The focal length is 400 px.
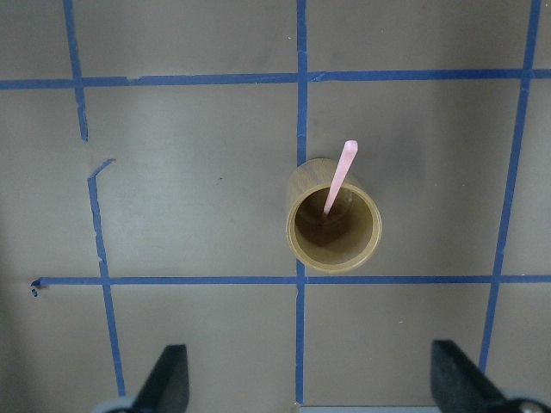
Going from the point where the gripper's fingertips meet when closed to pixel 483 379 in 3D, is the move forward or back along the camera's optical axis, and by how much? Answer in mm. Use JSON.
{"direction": "back", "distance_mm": 42}

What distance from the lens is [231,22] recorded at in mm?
416

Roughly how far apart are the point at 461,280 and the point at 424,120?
8.10 inches

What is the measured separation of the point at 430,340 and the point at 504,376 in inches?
4.61

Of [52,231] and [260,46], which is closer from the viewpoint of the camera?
[260,46]

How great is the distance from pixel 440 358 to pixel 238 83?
1.188 ft

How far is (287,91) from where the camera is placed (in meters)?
0.434

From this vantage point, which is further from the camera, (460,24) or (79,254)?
(79,254)

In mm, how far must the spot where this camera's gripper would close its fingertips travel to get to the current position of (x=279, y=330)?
373

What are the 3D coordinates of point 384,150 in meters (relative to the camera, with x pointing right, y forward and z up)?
(0.117, 0.449, 0.061)

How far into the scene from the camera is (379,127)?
44.2cm

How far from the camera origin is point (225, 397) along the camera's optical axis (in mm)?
549

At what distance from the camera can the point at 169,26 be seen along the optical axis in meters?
0.418

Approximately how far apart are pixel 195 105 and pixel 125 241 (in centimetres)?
18.8

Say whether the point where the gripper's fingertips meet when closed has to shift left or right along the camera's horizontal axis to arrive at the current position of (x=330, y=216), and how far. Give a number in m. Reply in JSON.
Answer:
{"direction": "right", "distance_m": 0.046}

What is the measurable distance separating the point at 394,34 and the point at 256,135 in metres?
0.180

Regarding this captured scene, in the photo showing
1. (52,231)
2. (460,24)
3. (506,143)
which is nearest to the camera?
(460,24)

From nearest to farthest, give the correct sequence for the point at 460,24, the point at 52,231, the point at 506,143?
the point at 460,24 < the point at 506,143 < the point at 52,231

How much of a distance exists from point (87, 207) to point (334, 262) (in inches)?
12.04

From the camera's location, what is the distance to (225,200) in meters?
0.470

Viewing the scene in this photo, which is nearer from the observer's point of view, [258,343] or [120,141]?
[120,141]

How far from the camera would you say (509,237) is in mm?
474

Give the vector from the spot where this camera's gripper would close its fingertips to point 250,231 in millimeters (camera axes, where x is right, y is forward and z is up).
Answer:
(-48, 320, 26)

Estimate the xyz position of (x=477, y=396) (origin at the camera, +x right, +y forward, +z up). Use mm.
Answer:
(56, 112, -54)

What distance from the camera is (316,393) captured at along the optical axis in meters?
0.544

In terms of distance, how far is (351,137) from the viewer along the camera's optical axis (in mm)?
446

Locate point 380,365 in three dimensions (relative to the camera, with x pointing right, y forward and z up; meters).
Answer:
(0.133, 0.528, -0.215)
